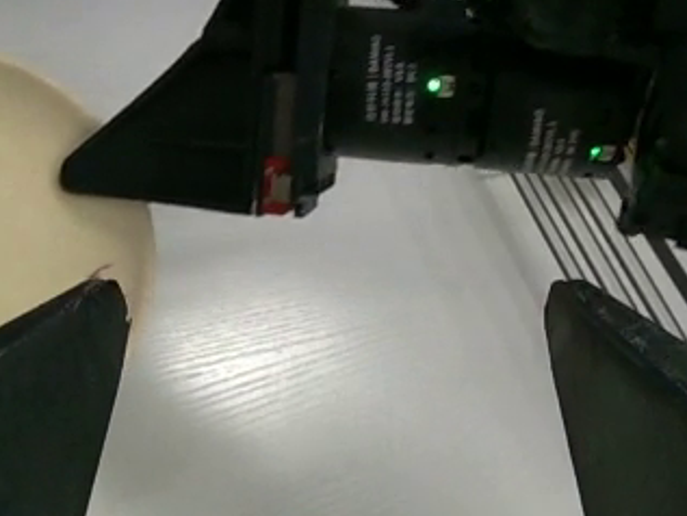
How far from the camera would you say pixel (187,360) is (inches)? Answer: Pixel (187,360) has a depth from the camera of 16.6 in.
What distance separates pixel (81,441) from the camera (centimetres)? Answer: The camera is separated from pixel (81,441) by 13.0 cm.
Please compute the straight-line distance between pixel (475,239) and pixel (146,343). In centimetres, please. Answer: Taking depth into account, pixel (475,239) and pixel (146,343) are 22.9 cm apart.
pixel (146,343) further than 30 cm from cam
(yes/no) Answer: Yes.
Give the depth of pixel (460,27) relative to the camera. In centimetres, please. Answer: Pixel (460,27) has a depth from the camera of 27.4 cm.
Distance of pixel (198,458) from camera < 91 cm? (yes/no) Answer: Yes.
